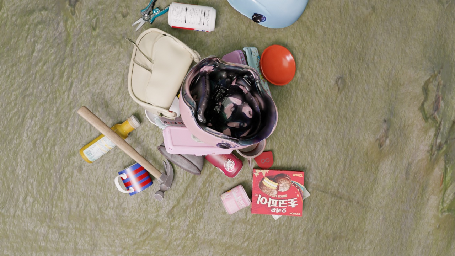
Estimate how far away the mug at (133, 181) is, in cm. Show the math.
Opposite edges: (117, 188), (148, 172)
Actual size ≈ 10.0 cm
Size in the image = √((148 - 117)² + (188 - 172)²) = 35 px
Focal length ≈ 330 px
Depth = focal length × actual size / size in the image = 330 × 10.0 / 35 = 94.3 cm
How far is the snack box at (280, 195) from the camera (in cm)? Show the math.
Opposite edges: (251, 192), (302, 192)
Actual size ≈ 15.6 cm
Size in the image = 302 - 251 = 51 px
Depth = focal length × actual size / size in the image = 330 × 15.6 / 51 = 100.9 cm
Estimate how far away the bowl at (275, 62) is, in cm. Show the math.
Opposite edges: (278, 44), (278, 85)
Actual size ≈ 12.3 cm
Size in the image = 85 - 44 = 41 px
Depth = focal length × actual size / size in the image = 330 × 12.3 / 41 = 99.0 cm
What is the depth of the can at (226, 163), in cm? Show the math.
Opposite edges: (206, 155), (234, 177)
Actual size ≈ 10.5 cm
Size in the image = √((234 - 206)² + (177 - 155)²) = 36 px
Depth = focal length × actual size / size in the image = 330 × 10.5 / 36 = 96.2 cm
